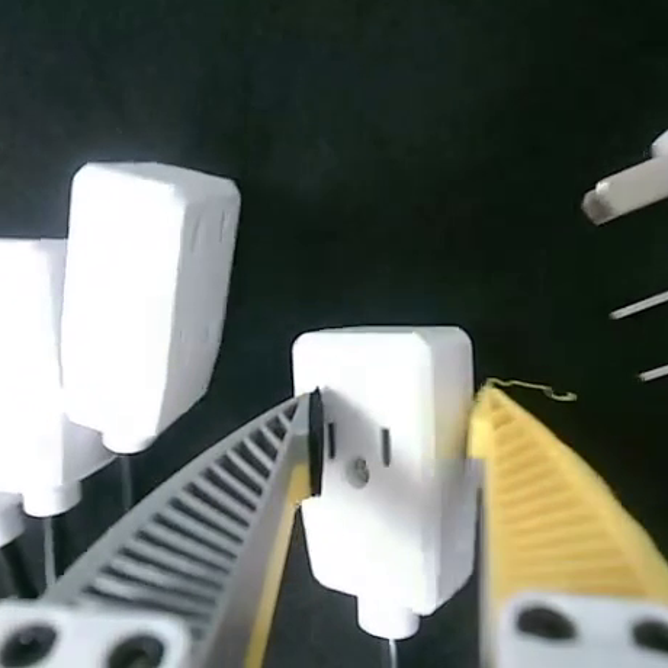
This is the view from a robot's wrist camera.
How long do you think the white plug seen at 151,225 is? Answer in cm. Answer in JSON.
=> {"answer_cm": 5.3}
